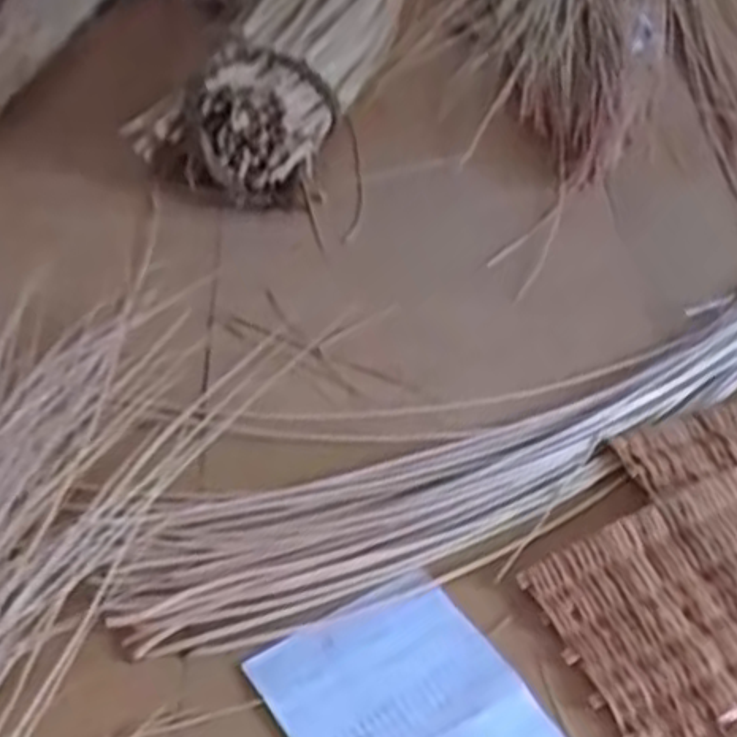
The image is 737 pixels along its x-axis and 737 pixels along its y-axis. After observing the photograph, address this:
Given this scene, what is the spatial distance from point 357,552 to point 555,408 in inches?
12.58

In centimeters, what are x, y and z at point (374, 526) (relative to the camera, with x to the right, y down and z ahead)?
(0.7, 16.8, 109.6)

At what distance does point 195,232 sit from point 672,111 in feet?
2.696

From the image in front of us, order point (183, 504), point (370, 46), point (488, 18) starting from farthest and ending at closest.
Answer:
1. point (488, 18)
2. point (370, 46)
3. point (183, 504)

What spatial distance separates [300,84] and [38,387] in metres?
0.604

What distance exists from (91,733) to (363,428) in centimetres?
45.4

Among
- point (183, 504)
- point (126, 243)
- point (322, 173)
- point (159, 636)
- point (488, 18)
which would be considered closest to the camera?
point (159, 636)

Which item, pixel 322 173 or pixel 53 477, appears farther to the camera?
pixel 322 173

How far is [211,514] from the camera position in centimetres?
108.1

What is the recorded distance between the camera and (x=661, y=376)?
1281mm

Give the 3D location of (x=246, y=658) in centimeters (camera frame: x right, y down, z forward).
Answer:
(-11.6, 27.6, 98.3)

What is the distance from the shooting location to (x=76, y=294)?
1213 mm

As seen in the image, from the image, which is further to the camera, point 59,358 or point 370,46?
point 370,46

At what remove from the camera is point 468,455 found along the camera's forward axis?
1175 mm

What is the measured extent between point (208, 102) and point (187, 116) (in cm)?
3.5

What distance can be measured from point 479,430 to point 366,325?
222mm

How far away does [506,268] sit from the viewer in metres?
1.404

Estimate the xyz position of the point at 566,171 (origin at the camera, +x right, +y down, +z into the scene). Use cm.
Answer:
(29.6, -29.3, 154.5)

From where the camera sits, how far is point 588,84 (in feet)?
5.561

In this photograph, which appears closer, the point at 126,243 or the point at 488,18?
the point at 126,243

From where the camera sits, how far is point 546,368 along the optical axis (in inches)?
50.76

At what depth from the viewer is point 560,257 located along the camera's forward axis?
143.3 centimetres

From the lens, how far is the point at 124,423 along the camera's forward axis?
1.115 meters
